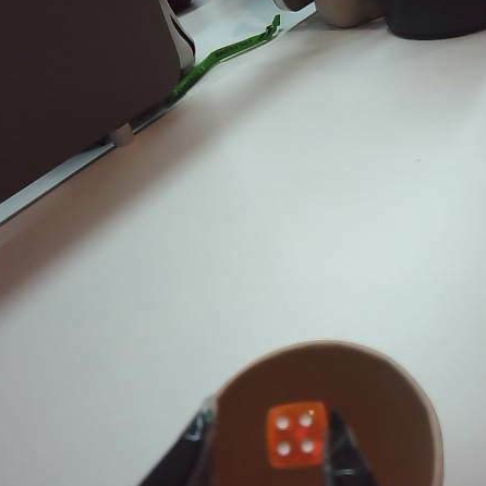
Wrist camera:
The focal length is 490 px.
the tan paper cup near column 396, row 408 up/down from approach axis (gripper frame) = Down 4 centimetres.
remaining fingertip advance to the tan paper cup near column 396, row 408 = 5 centimetres.
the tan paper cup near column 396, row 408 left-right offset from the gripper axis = Right 3 centimetres.
